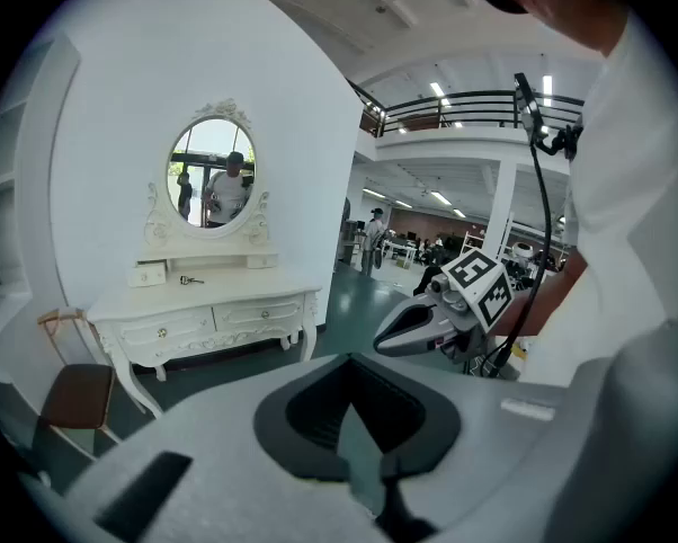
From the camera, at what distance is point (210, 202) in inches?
31.77

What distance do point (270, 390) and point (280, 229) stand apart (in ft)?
3.830

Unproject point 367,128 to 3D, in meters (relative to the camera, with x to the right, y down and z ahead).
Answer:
(0.615, -3.137, 3.076)

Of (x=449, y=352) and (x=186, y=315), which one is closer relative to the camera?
(x=449, y=352)

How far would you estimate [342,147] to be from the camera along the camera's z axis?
121.3 centimetres

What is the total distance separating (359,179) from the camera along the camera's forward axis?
4130 mm

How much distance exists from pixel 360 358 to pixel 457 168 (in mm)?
4253

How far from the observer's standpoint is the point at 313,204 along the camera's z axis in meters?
1.232

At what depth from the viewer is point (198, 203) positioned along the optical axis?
0.767 m

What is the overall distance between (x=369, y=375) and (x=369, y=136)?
4.267 m

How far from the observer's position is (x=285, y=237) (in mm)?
1163

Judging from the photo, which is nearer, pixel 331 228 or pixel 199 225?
pixel 199 225

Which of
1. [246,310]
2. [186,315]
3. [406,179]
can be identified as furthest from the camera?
[406,179]

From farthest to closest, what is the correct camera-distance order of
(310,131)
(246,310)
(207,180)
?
(310,131) > (207,180) > (246,310)

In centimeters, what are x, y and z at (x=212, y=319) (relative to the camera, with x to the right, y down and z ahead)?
(-50.2, 18.7, 57.0)

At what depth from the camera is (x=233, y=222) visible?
0.894 m

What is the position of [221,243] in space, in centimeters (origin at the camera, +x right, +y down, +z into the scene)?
(-69.2, -16.5, 88.2)

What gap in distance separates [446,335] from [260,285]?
2.539 ft

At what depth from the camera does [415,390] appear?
0.198 feet

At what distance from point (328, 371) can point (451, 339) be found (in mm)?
172

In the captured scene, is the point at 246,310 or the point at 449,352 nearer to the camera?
the point at 449,352

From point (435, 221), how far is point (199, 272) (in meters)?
6.166

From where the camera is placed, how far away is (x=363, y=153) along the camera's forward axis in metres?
3.126
